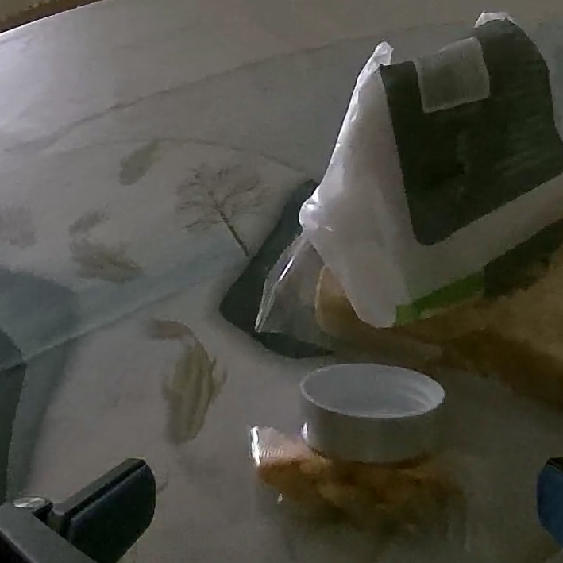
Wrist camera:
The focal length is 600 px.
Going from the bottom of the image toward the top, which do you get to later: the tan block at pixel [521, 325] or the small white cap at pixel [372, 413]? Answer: the tan block
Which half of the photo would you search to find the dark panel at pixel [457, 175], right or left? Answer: right
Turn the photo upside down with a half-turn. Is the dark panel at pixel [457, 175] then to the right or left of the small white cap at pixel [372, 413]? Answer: left
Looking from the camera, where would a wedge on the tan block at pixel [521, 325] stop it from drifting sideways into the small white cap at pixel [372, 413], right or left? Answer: left
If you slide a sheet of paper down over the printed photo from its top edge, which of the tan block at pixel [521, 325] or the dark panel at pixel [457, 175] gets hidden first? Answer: the dark panel
